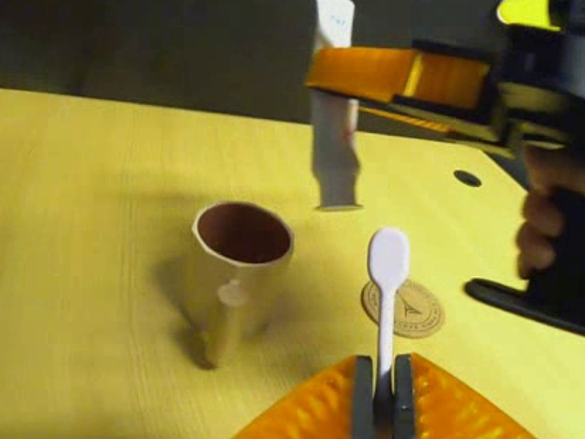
What's the camera depth reading for the spot at (x=298, y=21)? No need to be exact. around 52 centimetres
What's the camera depth reading for the spot at (x=351, y=432)? No need to be exact. around 10 centimetres
What's the camera depth reading for the spot at (x=14, y=271)? No need to be exact. around 34 centimetres
What's the camera depth reading for the spot at (x=208, y=140)? No need to be exact. around 59 centimetres
What's the camera depth reading for the spot at (x=80, y=370)? No need to be exact. around 29 centimetres
What's the camera depth reading for the spot at (x=234, y=252)? No need to be exact. around 38 centimetres
